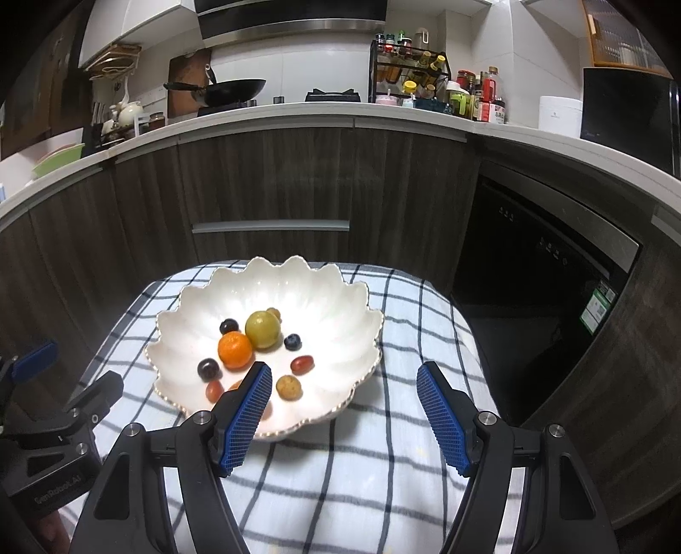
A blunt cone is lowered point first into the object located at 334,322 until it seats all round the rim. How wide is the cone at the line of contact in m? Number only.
0.27
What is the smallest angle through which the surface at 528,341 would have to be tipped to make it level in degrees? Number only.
89
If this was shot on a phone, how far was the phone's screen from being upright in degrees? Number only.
33
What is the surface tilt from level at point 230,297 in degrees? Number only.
52
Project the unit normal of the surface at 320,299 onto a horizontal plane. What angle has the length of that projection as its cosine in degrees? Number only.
44
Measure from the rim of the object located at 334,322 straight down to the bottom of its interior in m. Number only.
0.06
